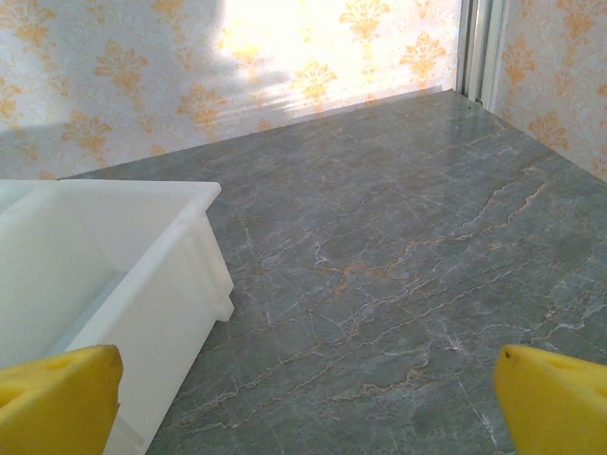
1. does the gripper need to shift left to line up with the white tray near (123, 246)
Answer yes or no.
yes
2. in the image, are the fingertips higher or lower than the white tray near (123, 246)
lower
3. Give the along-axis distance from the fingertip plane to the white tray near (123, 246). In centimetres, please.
14.9 centimeters
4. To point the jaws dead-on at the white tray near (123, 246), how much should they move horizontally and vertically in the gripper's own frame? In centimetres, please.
left 12.5 centimeters / down 5.1 centimeters
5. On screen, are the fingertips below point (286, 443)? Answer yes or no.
no
